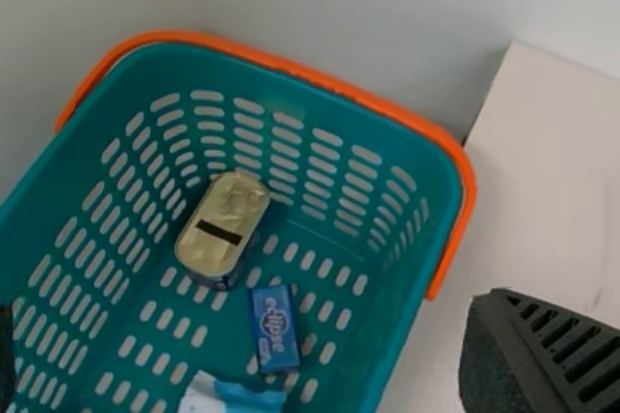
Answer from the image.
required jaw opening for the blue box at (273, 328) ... 3 cm
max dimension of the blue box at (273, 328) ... 8 cm
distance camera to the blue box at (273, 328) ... 54 cm
